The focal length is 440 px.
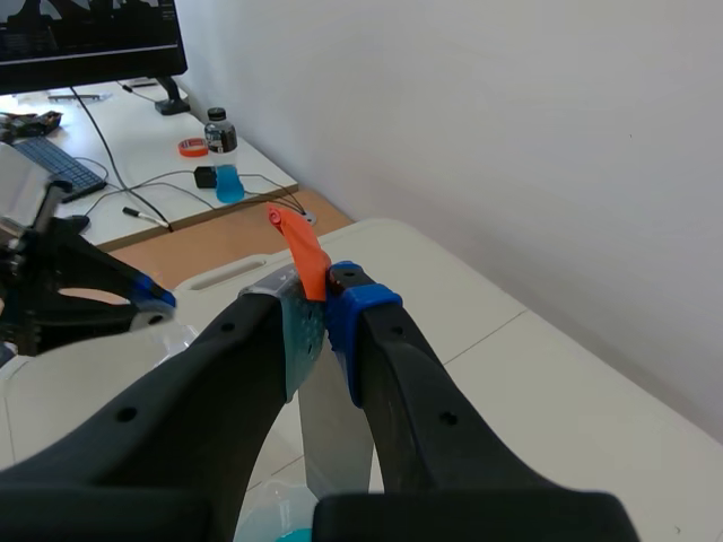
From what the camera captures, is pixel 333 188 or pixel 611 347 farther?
pixel 333 188

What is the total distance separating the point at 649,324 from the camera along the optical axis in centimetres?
57.4

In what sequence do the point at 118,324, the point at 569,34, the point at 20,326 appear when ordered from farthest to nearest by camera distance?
the point at 569,34, the point at 118,324, the point at 20,326

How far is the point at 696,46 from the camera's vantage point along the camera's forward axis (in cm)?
43.5

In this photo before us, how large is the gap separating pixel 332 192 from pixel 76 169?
0.694 meters

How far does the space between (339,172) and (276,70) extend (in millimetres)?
317

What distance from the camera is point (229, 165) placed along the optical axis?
1.077 meters

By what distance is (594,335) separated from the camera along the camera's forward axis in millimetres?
648

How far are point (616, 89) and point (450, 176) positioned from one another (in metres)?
0.303

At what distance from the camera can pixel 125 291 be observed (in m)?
0.293

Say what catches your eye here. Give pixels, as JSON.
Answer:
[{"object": "orange handle", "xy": [295, 254]}]

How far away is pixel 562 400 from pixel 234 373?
43.8 cm

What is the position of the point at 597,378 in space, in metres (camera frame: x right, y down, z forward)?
(0.243, 0.117, 0.465)

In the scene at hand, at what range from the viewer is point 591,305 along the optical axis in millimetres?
635

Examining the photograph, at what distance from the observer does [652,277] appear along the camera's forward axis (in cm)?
55.0

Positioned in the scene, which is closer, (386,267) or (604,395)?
(604,395)

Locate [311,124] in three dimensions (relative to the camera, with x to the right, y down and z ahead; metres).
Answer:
(-0.136, -0.346, 1.063)

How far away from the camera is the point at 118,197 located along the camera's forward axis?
3.592 ft
